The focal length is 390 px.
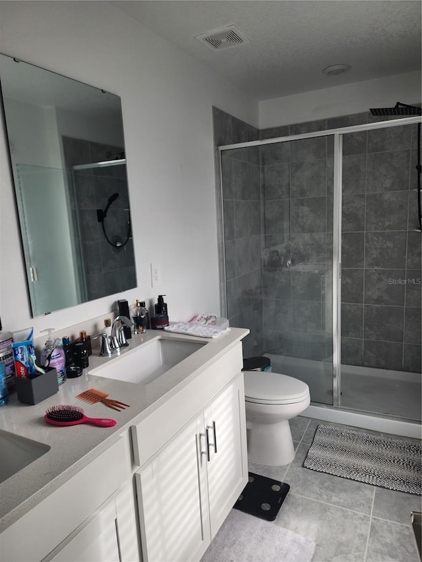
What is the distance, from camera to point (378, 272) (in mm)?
3330

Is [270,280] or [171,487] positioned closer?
[171,487]

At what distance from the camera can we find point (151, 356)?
187 cm

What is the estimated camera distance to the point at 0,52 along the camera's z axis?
4.50 ft

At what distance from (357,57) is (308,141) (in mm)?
659

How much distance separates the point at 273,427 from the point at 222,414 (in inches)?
30.1

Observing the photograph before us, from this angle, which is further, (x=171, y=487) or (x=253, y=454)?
(x=253, y=454)

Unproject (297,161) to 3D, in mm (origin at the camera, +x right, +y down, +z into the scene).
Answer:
(624, -865, 2830)

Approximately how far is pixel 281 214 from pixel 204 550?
2.25 metres

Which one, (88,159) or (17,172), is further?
(88,159)

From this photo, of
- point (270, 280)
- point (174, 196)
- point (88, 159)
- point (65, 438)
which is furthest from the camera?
point (270, 280)

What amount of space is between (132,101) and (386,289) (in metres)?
2.52

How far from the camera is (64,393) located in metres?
1.34

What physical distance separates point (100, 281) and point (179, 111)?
1.22m

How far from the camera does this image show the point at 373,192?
127 inches

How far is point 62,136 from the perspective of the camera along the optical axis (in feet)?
5.37

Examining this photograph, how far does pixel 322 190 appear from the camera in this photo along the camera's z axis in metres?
2.74

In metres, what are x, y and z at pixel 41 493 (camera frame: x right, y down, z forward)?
(-0.38, 0.47, 0.86)

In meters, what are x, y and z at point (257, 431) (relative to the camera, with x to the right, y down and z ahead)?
(0.29, 0.92, 2.40)

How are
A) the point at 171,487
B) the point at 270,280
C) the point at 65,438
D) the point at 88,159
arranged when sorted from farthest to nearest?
the point at 270,280 → the point at 88,159 → the point at 171,487 → the point at 65,438

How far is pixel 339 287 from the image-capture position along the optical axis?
9.00 ft

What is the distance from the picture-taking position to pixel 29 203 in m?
1.48

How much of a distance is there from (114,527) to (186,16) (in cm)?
223
